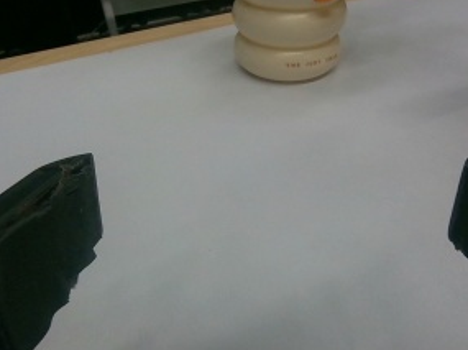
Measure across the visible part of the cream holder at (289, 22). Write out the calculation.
True size: about 9.4 cm
Edge pixels: (234, 20), (344, 20)
Size in pixels = 344 - 234 = 110 px
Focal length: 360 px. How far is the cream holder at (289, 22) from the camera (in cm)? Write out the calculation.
Depth = focal length * true size / size in pixels = 360 * 9.4 / 110 = 30.8 cm
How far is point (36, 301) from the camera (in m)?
0.065
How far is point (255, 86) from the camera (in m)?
0.325
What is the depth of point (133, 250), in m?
0.192
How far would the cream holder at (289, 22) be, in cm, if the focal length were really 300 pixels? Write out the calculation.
Depth = focal length * true size / size in pixels = 300 * 9.4 / 110 = 25.6 cm
